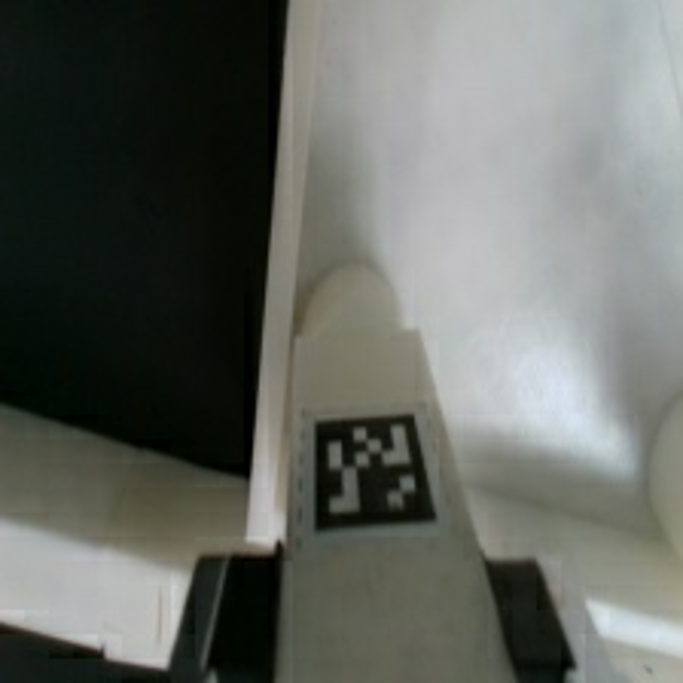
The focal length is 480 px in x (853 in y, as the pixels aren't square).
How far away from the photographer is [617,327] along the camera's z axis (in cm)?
14.5

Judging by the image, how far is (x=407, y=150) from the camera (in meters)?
0.133

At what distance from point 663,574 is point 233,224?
146 mm

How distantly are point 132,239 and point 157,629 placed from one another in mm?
64

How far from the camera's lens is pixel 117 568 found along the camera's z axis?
0.134 metres

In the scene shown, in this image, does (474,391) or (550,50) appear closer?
(550,50)

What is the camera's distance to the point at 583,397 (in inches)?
5.90

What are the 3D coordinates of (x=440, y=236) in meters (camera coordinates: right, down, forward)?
(0.027, -0.016, 0.138)

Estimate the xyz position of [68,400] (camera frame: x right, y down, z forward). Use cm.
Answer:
(-8.7, 1.1, 15.2)

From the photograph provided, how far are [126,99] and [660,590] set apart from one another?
17.7 centimetres

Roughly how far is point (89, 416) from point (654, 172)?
0.569ft

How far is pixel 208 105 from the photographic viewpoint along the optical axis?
5.21 inches

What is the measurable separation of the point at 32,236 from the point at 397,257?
0.348 feet

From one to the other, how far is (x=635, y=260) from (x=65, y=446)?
17.4cm

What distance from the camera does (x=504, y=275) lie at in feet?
0.462

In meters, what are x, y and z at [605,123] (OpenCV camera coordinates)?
(0.071, -0.033, 0.133)

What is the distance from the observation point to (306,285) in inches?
5.50

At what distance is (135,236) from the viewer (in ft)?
0.461

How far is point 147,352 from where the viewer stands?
0.149m
